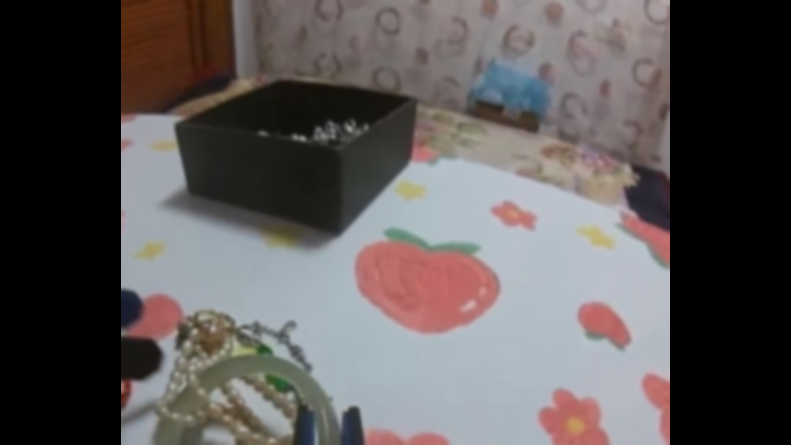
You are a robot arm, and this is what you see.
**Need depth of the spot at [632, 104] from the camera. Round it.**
roughly 1.75 metres

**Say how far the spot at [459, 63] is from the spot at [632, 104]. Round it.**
roughly 0.87 metres

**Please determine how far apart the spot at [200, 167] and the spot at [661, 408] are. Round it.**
roughly 0.31 metres

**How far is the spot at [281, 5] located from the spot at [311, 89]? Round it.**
roughly 2.08 metres

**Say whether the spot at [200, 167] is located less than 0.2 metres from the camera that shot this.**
no

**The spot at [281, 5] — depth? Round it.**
roughly 2.03 metres

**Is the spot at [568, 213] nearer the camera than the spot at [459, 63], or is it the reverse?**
the spot at [568, 213]

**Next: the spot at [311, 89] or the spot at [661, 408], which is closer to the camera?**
the spot at [661, 408]

